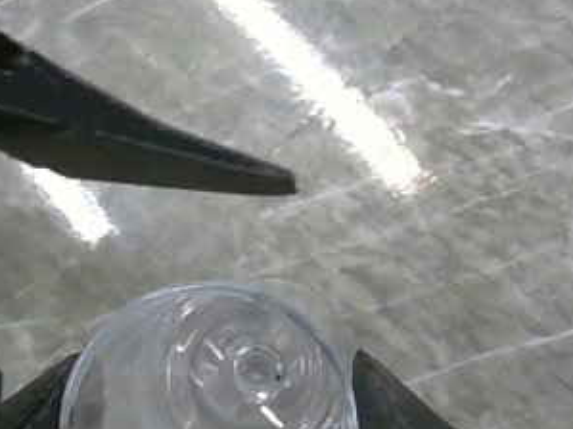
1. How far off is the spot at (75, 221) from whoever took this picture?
About 42.1 centimeters.
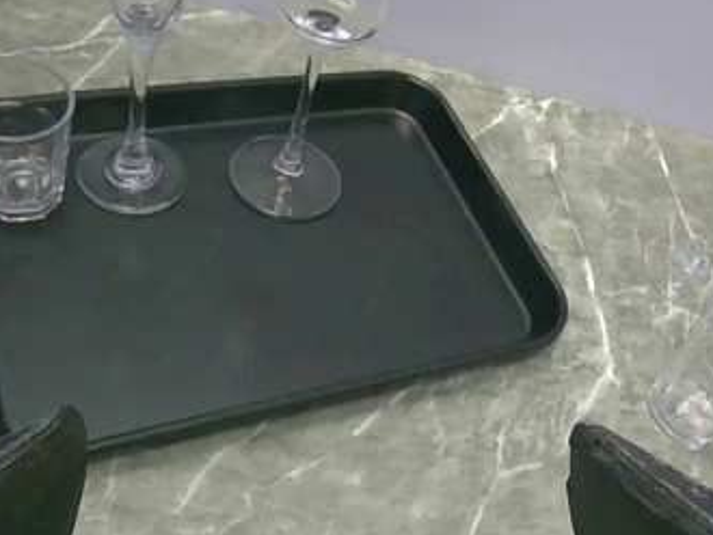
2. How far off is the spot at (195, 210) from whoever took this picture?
About 52.3 centimeters.
